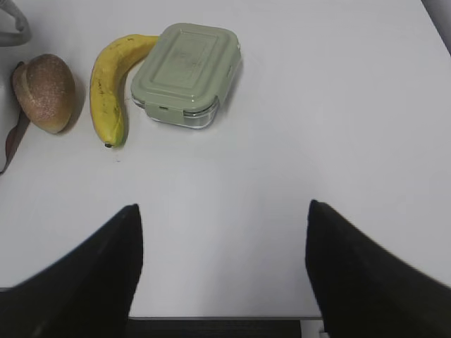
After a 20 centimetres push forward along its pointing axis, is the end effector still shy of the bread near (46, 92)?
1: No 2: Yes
2
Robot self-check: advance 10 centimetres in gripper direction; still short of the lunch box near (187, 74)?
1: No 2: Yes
2
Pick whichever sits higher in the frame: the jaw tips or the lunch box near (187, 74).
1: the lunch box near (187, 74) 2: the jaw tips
1
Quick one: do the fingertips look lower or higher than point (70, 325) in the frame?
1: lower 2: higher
2
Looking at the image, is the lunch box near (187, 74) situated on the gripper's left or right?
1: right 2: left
2
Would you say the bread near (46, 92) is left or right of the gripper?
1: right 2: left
2
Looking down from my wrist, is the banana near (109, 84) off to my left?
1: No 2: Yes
2
